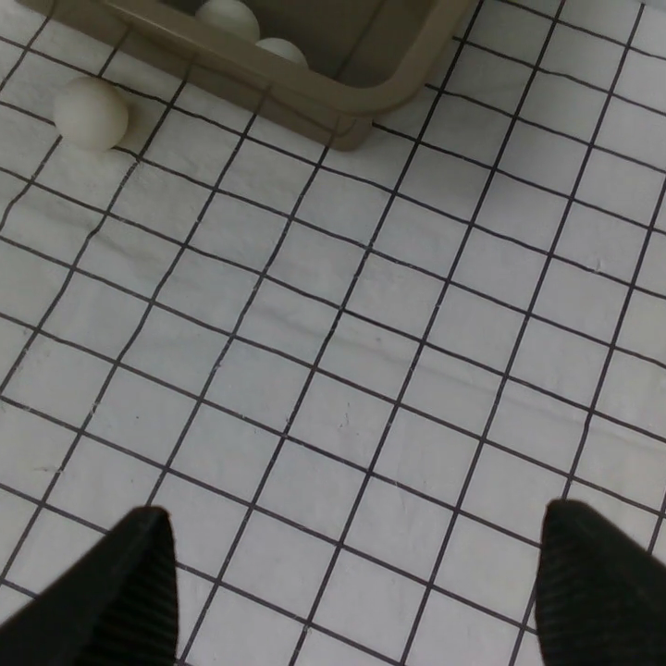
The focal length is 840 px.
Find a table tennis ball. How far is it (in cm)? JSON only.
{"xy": [89, 103], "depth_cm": 46.1}
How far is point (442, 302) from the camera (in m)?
0.459
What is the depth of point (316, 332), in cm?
44.9
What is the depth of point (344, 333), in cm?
45.0
